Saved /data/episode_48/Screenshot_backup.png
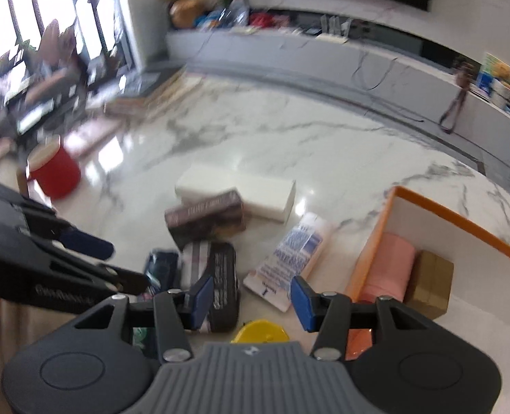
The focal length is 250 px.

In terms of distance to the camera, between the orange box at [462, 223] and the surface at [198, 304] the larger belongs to the orange box at [462, 223].
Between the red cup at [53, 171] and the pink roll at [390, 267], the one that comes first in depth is the pink roll.
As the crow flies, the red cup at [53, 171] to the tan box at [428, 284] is 56.6 centimeters.
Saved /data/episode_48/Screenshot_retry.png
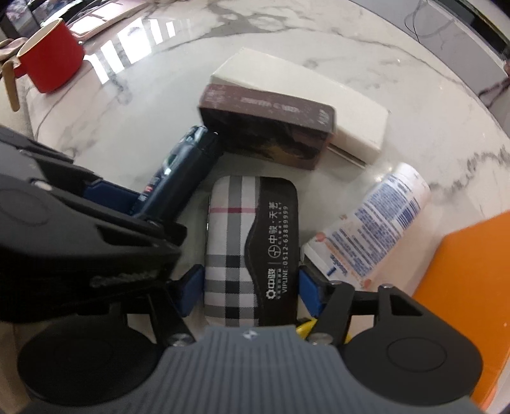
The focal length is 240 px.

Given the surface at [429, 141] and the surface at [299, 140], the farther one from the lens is the surface at [429, 141].
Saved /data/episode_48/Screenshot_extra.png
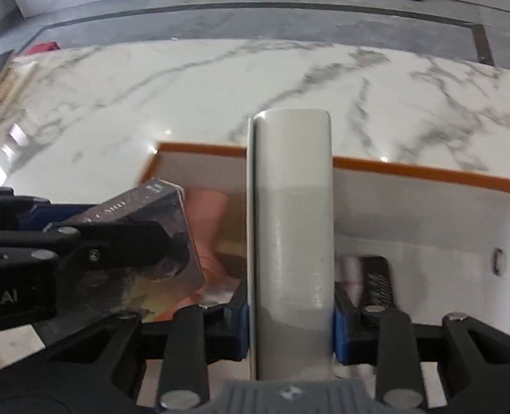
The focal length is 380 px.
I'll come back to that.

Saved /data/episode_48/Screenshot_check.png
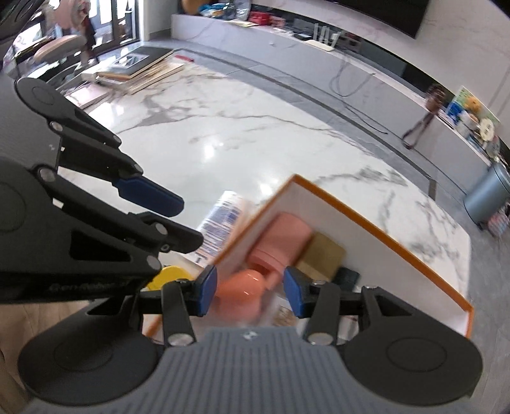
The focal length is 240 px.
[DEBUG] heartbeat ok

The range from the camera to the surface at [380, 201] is 42.3 centimeters.
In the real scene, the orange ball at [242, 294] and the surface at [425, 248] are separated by 39.0 centimeters, point to point.
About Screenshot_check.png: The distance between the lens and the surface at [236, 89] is 58.2 centimeters.
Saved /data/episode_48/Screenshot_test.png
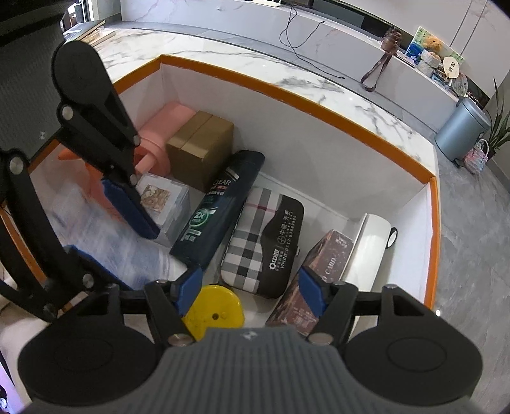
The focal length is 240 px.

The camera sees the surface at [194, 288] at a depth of 11.4 centimeters.
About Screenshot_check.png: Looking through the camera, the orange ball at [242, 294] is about 19.2 centimeters away.
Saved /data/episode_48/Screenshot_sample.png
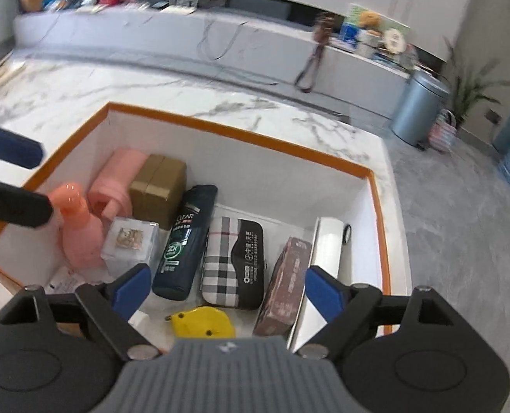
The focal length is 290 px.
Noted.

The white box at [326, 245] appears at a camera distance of 28.6 centimeters.
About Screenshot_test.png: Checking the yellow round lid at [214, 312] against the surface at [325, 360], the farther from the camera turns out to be the yellow round lid at [214, 312].
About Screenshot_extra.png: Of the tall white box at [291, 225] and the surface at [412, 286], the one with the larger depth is the surface at [412, 286].
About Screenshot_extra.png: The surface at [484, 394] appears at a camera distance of 5.1 centimeters.
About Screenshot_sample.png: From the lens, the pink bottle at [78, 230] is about 23.7 centimeters away.
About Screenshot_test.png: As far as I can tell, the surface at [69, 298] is 8.4 centimeters from the camera.
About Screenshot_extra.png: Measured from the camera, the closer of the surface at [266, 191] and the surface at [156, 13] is the surface at [266, 191].
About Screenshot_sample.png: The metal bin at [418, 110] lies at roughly 138.1 centimeters from the camera.
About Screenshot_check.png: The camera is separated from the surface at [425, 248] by 37.4 centimeters.
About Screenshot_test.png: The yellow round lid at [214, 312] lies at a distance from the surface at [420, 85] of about 171.6 centimeters.
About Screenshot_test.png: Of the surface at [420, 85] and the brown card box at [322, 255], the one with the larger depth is the surface at [420, 85].
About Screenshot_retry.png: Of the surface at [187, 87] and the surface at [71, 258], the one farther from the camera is the surface at [187, 87].
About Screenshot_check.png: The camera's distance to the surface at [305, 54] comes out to 143.6 centimeters.
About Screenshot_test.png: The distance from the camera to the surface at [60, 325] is 4.8 centimeters.
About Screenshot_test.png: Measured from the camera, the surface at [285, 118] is 20.4 centimeters away.
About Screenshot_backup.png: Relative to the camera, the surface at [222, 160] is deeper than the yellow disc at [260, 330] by 20.1 centimeters.
